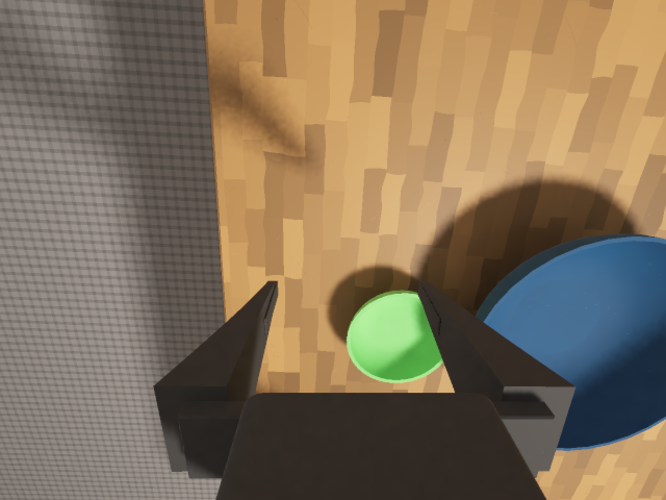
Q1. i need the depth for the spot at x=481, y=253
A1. 29.0 cm

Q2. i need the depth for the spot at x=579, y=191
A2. 27.2 cm

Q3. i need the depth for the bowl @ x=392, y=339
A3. 31.5 cm

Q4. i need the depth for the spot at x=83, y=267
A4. 99.9 cm

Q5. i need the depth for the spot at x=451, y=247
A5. 28.8 cm

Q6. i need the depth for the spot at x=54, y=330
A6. 107.5 cm

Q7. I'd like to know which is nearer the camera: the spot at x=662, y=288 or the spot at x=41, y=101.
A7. The spot at x=662, y=288

